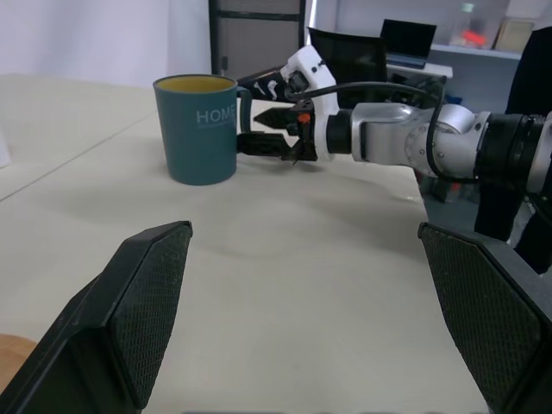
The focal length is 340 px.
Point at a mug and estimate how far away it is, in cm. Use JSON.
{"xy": [199, 130], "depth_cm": 33.2}
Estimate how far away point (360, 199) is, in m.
0.349
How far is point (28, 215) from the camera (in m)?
0.302
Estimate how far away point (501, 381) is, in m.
0.063
